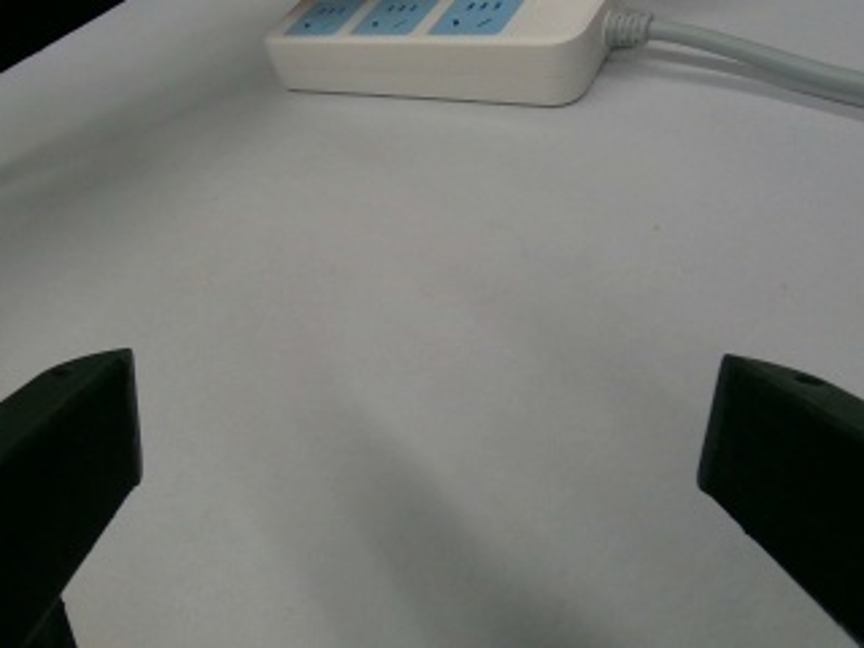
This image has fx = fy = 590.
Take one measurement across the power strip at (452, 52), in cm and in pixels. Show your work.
Real size ≈ 16.0 cm
Edges: (271, 52), (606, 52)
Apparent size = 606 − 271 = 335 px
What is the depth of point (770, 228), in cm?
17.8
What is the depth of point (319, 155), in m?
0.28
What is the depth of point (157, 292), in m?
0.25
